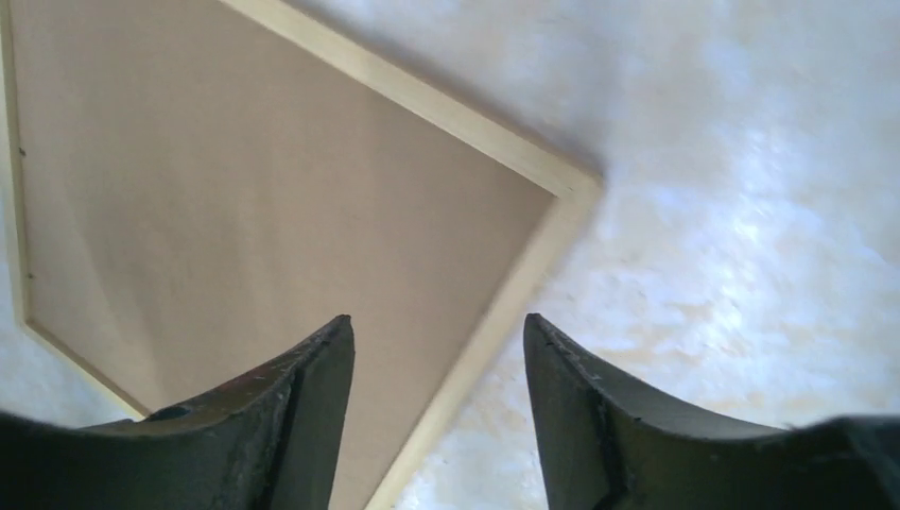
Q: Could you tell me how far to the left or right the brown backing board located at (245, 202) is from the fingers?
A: 0.130m left.
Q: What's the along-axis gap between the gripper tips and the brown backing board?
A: Approximately 0.141m.
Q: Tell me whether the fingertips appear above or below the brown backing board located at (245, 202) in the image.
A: Below.
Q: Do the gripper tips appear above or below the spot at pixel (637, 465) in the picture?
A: Above.
